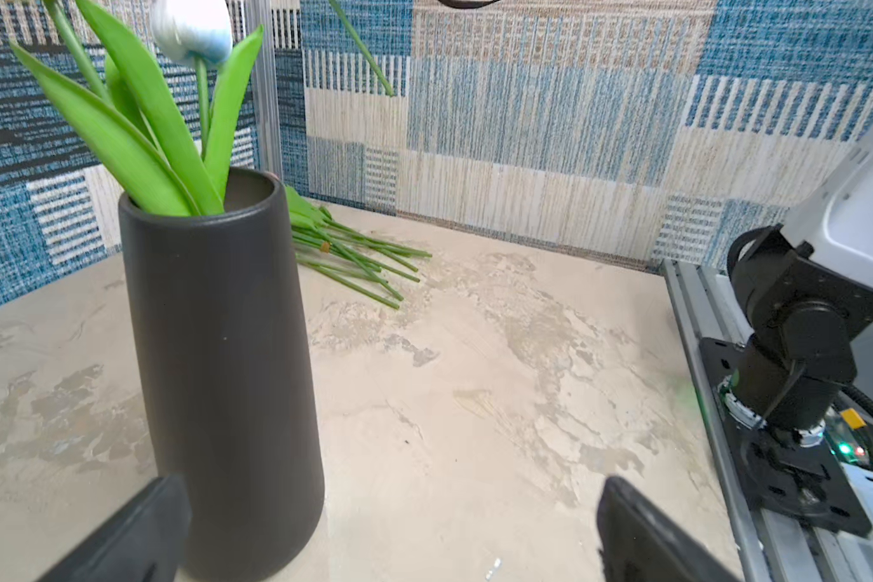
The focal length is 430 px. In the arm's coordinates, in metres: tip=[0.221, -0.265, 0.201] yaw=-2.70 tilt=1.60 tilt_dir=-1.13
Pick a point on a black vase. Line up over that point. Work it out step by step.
Black vase: pixel (225, 380)
Where the gripper would land: below the image
Offset right in the image ≈ -0.071 m
Offset up in the image ≈ 0.089 m
Image right, in the arm's axes = (cos(yaw), sin(yaw)) = (cos(-2.70), sin(-2.70)) = (-0.904, -0.427)
Image up, in the arm's axes = (-sin(yaw), cos(yaw)) = (0.427, -0.904)
Move = offset right × image right + offset up × image up = -0.071 × (-0.904, -0.427) + 0.089 × (0.427, -0.904) = (0.102, -0.050) m
Goal = tip + move = (0.221, -0.265) + (0.102, -0.050) = (0.323, -0.315) m
Length of the move = √(0.102² + (-0.050)²) = 0.114 m
Lined up to begin with (within 0.02 m)? 0.114 ≥ 0.02, so no
